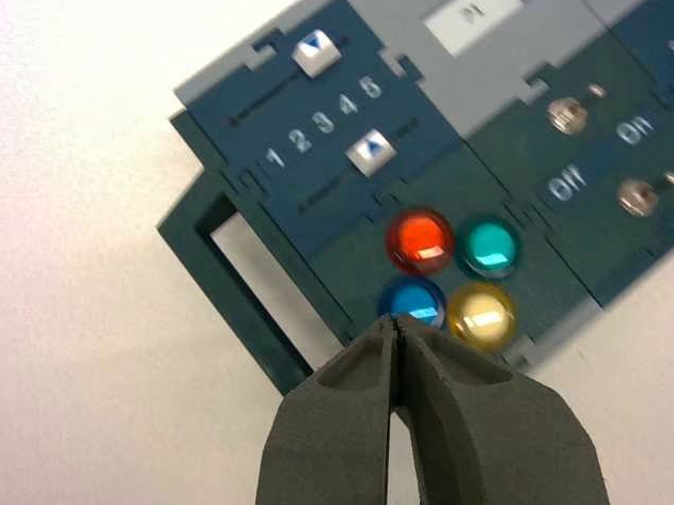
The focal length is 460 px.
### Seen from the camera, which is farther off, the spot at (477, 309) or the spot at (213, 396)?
spot at (213, 396)

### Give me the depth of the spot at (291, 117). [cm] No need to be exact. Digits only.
24

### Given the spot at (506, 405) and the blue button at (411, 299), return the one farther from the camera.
blue button at (411, 299)

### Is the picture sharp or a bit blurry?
It's a bit soft and blurry, especially toward the right side.

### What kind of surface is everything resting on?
A plain, pale off-white surface.

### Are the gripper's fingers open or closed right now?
The gripper looks closed, with its two dark fingers meeting at the tip.

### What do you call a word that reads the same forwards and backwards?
A word that reads the same both ways is called a palindrome.

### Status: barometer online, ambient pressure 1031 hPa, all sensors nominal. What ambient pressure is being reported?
1031 hPa

